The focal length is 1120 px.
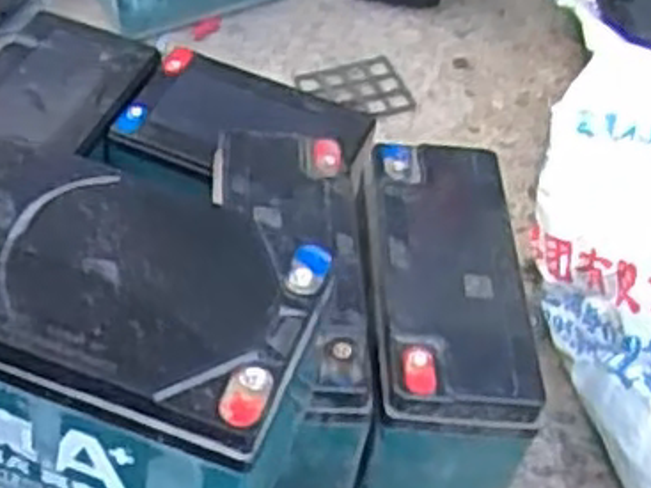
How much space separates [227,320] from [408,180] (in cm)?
24.7

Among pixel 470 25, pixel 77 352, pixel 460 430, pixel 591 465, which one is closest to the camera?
pixel 77 352

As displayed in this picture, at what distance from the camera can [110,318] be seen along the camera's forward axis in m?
0.388

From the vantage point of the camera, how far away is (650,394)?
66.0 cm

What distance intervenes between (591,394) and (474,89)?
297 millimetres

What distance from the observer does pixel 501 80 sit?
90.9 centimetres

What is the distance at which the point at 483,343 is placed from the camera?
0.537 m

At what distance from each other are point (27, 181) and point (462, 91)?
0.539m

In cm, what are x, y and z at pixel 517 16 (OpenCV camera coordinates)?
(16.5, -19.7, 98.7)

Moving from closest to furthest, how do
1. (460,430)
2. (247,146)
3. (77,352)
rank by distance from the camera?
1. (77,352)
2. (460,430)
3. (247,146)

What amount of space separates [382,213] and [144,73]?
0.244 metres

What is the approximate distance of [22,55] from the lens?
0.742 metres

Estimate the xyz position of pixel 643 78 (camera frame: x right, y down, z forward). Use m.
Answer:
(0.184, -0.096, 0.667)

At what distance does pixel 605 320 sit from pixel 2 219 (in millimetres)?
409

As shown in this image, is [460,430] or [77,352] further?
[460,430]

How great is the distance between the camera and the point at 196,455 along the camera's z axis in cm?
37.6

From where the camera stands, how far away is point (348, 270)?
55.5cm

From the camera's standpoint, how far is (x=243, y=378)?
1.243 ft

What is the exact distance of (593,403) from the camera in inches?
27.73

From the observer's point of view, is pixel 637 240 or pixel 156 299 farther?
pixel 637 240

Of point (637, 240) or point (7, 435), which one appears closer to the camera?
point (7, 435)

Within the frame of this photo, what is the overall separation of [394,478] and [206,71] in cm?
33.7

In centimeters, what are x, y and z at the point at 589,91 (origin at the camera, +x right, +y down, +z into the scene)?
(15.6, -9.0, 67.8)
